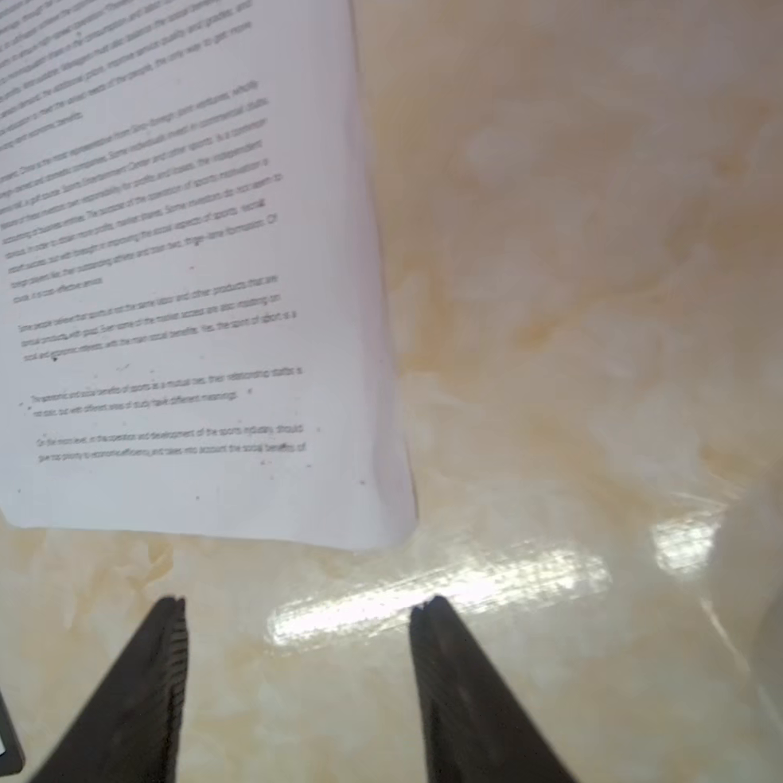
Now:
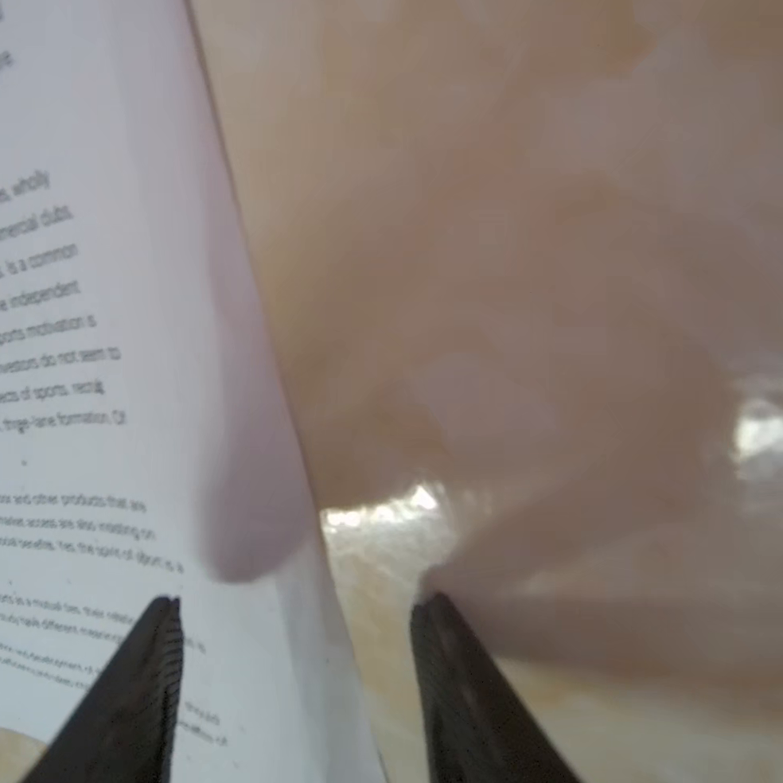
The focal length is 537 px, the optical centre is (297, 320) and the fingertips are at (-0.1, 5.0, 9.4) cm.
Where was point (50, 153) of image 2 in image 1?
[263, 69]
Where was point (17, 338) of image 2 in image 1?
[211, 181]
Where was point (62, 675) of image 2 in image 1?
[175, 445]
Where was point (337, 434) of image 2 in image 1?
[416, 191]
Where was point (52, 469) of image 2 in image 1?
[212, 268]
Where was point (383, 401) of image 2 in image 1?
[447, 164]
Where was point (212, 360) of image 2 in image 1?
[341, 170]
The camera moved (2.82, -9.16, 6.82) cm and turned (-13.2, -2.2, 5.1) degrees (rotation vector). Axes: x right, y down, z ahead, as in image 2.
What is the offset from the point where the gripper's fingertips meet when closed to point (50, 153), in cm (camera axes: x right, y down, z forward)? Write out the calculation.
Match in image 1: (263, 69)
Lens distortion: small, but non-square pixels can throw off triangulation
Estimated depth ≈ 9.2 cm
Right of the camera ≈ -4.2 cm
Down from the camera ≈ -2.7 cm
From the fingertips = (right, down, depth) − fingertips = (-4.2, -2.7, 9.2) − (-0.1, 5.0, 9.4) = (-4.1, -7.7, -0.2) cm
Between the fingers? no
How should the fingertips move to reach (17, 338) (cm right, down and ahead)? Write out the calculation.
Match in image 1: (211, 181)
Lens distortion: small
Without the rotation = (211, 181) rotated by (13.2, 2.2, -5.1) degrees = (206, 48)
Shift in y = 48 − 338 = -290 px
Pixels from centre = 48 − 320 = -272 px
Depth = (focal length × move down − pixels from centre × move ahead) ÷ shift = (537 × (-9.16) − (-272) × 6.82) ÷ (-290) = (-4918.92 − (-1855.04)) ÷ (-290) = -3063.88 ÷ (-290) = 10.6 cm
Right of the camera = (x − centre x) × depth ÷ focal length = (17 − 297) × 10.6 ÷ 537 = -5.5 cm
Down from the camera = (y − centre y) × depth ÷ focal length = (338 − 320) × 10.6 ÷ 537 = 0.4 cm
From the fingertips = (right, down, depth) − fingertips = (-5.5, 0.4, 10.6) − (-0.1, 5.0, 9.4) = (-5.4, -4.6, 1.2) cm
Between the fingers? no
